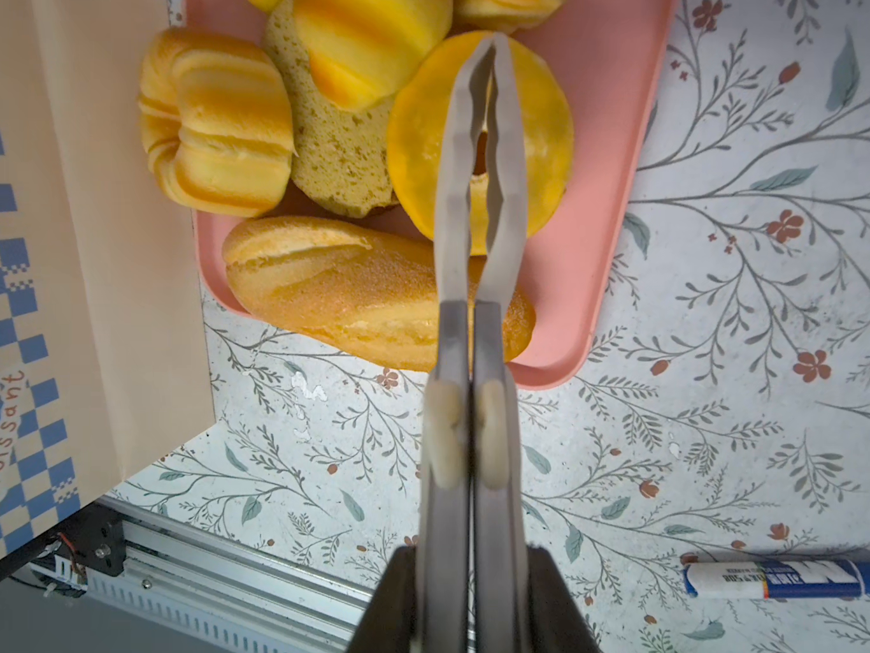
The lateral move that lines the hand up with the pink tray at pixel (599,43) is 2.6 inches to the right.
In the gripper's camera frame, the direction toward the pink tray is up.
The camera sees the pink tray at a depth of 8.6 inches.
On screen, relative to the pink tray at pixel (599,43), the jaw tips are lower.
